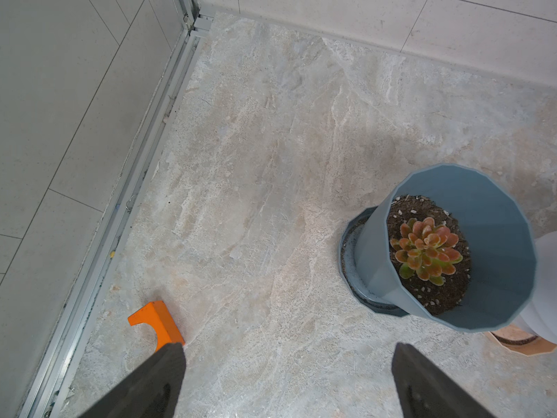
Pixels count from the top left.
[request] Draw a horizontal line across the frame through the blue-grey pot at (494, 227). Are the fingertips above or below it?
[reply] Below.
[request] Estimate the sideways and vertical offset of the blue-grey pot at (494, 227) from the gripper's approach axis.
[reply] Right 20.8 centimetres; down 2.5 centimetres.
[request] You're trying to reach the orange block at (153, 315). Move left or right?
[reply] Left.
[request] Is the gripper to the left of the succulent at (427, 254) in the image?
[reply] Yes.
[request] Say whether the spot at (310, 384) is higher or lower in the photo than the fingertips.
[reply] Lower.
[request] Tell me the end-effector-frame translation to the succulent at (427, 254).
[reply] Right 13.7 centimetres; down 4.5 centimetres; forward 12.8 centimetres.
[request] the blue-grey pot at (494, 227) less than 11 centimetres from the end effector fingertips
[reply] No.
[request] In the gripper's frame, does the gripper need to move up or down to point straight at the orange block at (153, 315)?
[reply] Down.
